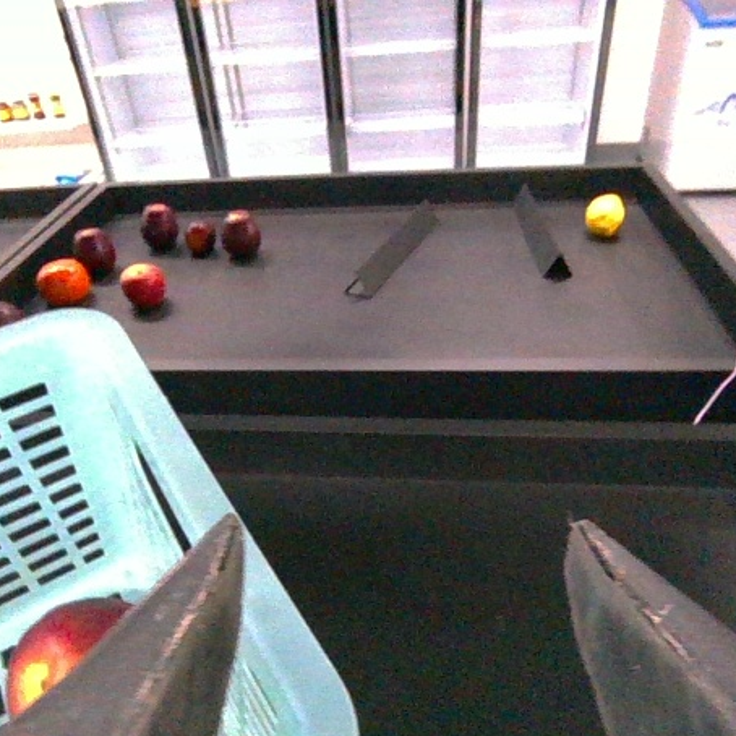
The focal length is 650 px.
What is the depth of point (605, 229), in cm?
115.4
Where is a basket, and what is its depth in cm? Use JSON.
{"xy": [13, 347], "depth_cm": 32.7}
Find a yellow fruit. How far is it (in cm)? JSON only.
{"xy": [607, 216], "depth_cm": 114.4}
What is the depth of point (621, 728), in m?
0.082
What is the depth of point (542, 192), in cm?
130.2
